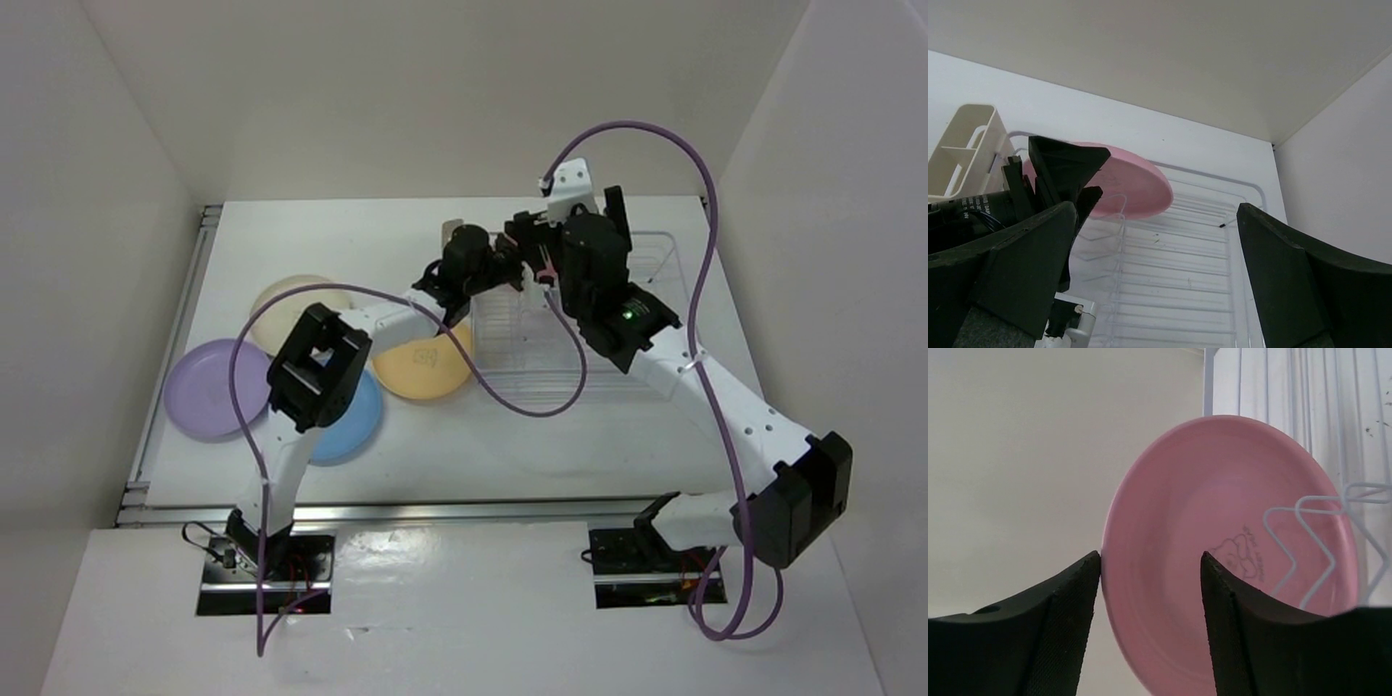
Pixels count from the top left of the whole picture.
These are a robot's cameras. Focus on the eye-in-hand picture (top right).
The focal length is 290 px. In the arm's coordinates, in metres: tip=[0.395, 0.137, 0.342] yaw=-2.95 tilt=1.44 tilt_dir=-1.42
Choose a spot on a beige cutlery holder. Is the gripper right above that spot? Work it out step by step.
Beige cutlery holder: at (964, 149)
Where the gripper would land: (1095, 297)
Gap right in the picture ≈ -0.176 m
Gap up in the picture ≈ 0.125 m
Picture right, in the arm's axes = (cos(yaw), sin(yaw)) = (cos(-2.95), sin(-2.95)) = (-0.982, -0.190)
Picture up, in the arm's axes = (-sin(yaw), cos(yaw)) = (0.190, -0.982)
Move = gap right × picture right + gap up × picture up = -0.176 × (-0.982, -0.190) + 0.125 × (0.190, -0.982) = (0.197, -0.089) m
Goal = tip + move = (0.395, 0.137) + (0.197, -0.089) = (0.592, 0.048) m
Distance to move = √(0.197² + (-0.089)²) = 0.216 m
Lined up (within 0.02 m)? 0.216 ≥ 0.02, so no
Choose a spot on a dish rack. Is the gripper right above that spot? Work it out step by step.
Dish rack: at (1218, 275)
Where the gripper would land: (1095, 297)
Gap right in the picture ≈ 0.204 m
Gap up in the picture ≈ 0.047 m
Picture right, in the arm's axes = (cos(yaw), sin(yaw)) = (cos(-2.95), sin(-2.95)) = (-0.982, -0.190)
Picture up, in the arm's axes = (-sin(yaw), cos(yaw)) = (0.190, -0.982)
Move = gap right × picture right + gap up × picture up = 0.204 × (-0.982, -0.190) + 0.047 × (0.190, -0.982) = (-0.191, -0.085) m
Goal = tip + move = (0.395, 0.137) + (-0.191, -0.085) = (0.204, 0.052) m
Distance to move = √((-0.191)² + (-0.085)²) = 0.209 m
Lined up (within 0.02 m)? 0.209 ≥ 0.02, so no
